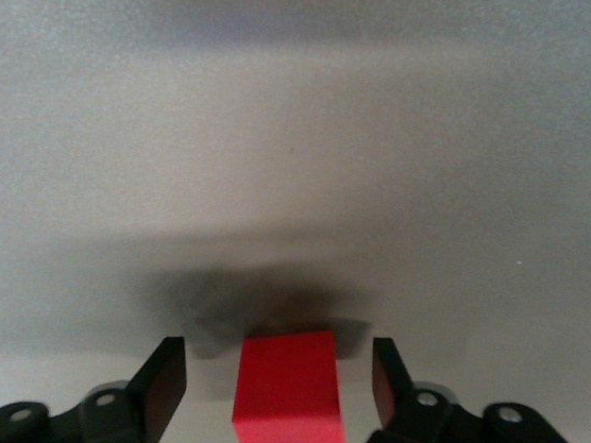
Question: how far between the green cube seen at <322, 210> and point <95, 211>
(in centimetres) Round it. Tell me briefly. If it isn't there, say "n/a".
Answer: n/a

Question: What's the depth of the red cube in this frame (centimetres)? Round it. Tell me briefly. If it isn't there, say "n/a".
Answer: The z-distance from the camera to the red cube is 13 cm.

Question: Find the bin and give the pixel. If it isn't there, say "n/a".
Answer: n/a

